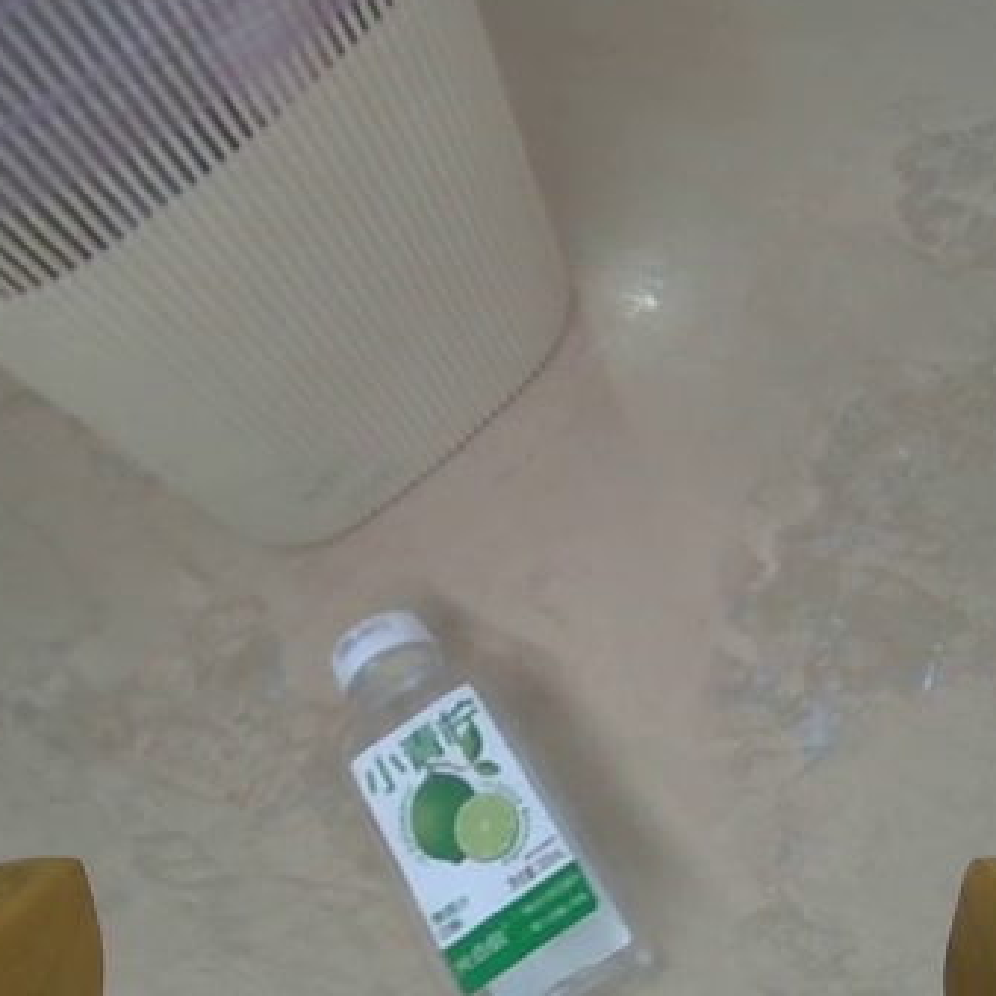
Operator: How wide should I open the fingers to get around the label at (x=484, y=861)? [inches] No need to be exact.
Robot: Approximately 2 in.
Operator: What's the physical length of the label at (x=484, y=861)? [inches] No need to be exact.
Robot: Roughly 4 in.
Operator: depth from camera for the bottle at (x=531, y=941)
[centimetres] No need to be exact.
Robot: Roughly 36 cm from the viewpoint.
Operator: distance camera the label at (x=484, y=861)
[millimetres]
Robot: I'd estimate 382 mm.
